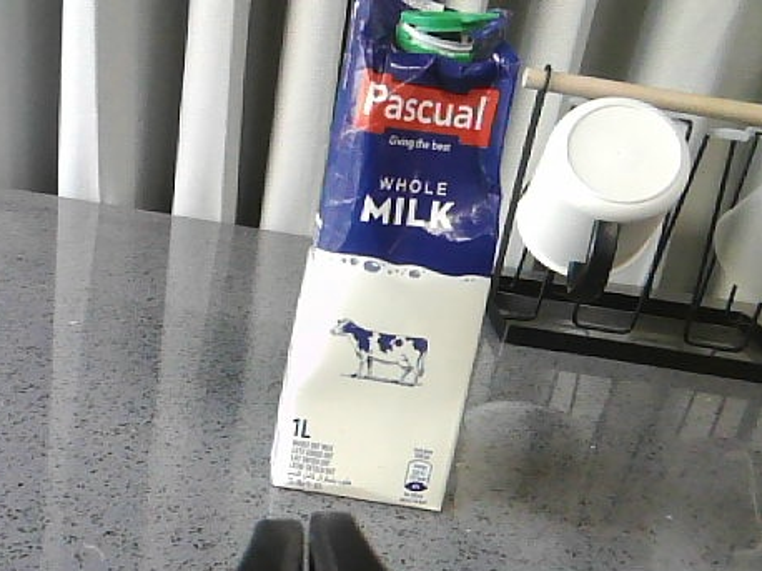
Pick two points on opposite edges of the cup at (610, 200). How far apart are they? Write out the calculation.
Real span ≈ 8.5 cm
Edges: (538, 166), (661, 225)
Span in the image = √((661 − 538)² + (225 − 166)²) = 136 px
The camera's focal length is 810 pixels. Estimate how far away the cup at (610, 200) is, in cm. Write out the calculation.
Distance from the camera = focal length × real span / span in the image = 810 × 8.5 / 136 = 50.6 cm
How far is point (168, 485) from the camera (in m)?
0.345
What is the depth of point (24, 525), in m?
0.306
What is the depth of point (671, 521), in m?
0.381
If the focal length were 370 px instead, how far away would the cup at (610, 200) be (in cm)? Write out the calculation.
Distance from the camera = focal length × real span / span in the image = 370 × 8.5 / 136 = 23.1 cm
